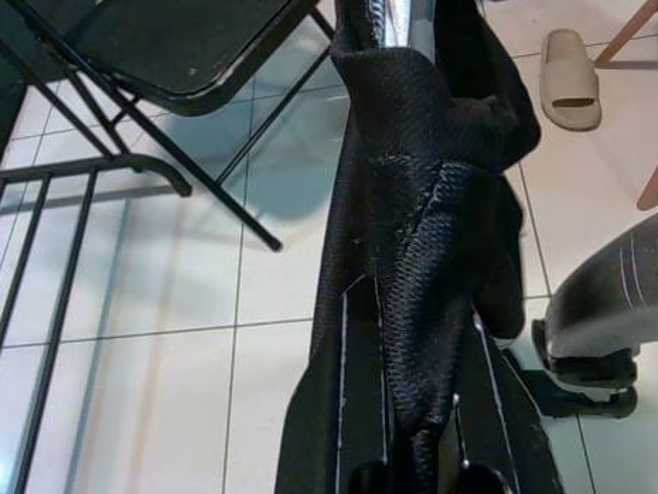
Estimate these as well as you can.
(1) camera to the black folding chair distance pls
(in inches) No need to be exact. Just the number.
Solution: 36
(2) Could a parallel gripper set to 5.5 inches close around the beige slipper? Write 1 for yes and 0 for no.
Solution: 1
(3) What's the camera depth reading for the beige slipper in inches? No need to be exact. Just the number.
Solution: 44
